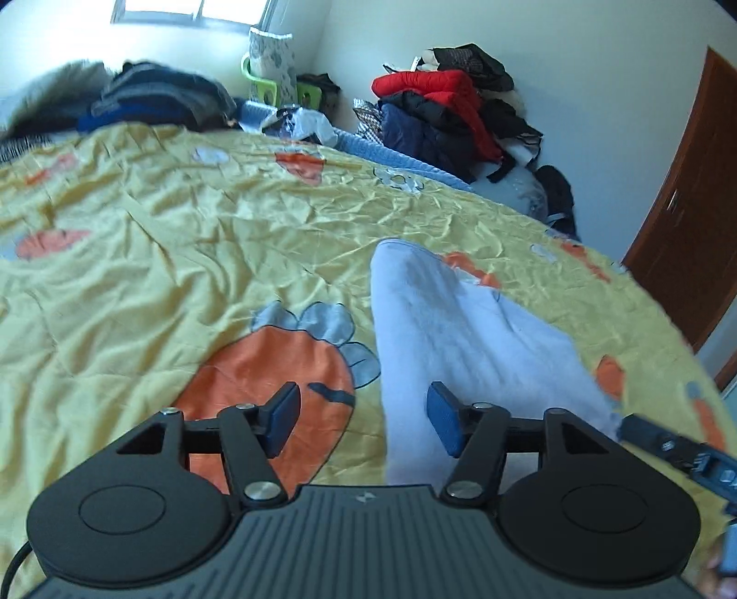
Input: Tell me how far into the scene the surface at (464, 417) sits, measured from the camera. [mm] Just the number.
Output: 97
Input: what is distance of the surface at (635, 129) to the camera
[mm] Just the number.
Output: 1321
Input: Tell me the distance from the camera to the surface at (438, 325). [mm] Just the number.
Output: 220
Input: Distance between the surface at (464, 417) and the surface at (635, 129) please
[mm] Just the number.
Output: 2232
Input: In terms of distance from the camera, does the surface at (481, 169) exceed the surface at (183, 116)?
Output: yep
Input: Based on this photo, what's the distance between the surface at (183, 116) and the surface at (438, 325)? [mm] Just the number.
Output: 579
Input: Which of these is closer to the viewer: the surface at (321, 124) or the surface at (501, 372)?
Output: surface at (501, 372)
